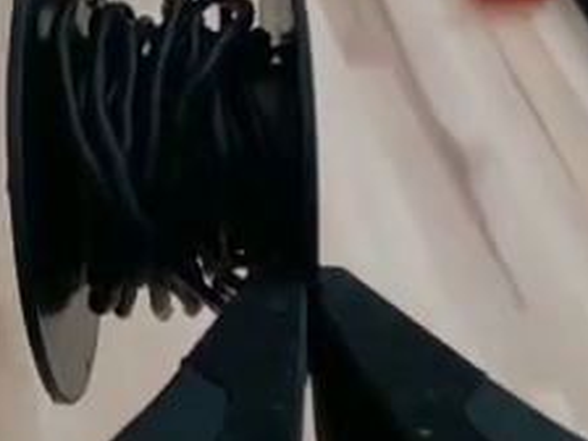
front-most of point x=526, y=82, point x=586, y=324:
point x=586, y=324
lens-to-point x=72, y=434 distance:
0.360 m
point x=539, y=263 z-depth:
0.506 m
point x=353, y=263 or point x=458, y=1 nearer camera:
point x=353, y=263
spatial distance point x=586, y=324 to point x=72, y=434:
0.292 m
